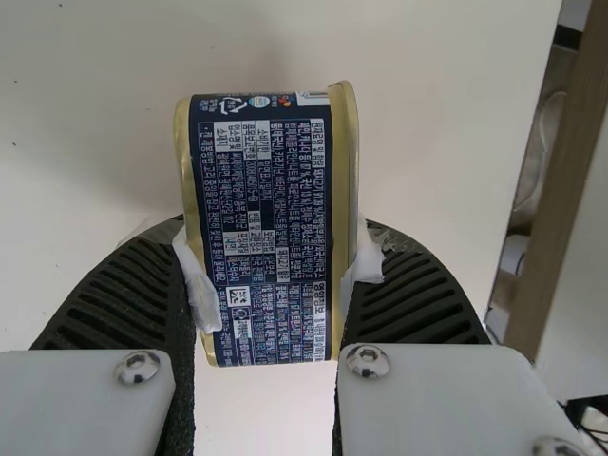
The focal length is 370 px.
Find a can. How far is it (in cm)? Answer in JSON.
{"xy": [269, 161], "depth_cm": 9.8}
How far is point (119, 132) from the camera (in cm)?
15.3
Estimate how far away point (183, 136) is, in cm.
9.5
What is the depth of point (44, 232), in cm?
15.1
